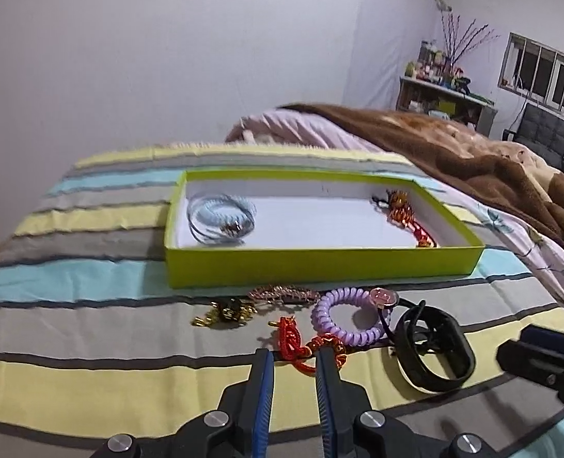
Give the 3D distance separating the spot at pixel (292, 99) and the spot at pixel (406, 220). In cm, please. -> 153.5
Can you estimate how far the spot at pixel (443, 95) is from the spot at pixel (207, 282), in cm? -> 268.7
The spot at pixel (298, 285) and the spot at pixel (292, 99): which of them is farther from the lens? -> spot at pixel (292, 99)
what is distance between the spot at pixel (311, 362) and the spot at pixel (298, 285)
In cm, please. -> 7.0
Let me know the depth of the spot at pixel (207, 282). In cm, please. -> 22.2
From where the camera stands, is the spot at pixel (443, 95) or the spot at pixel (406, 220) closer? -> spot at pixel (406, 220)
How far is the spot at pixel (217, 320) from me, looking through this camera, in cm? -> 19.9
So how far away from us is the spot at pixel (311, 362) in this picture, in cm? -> 17.7
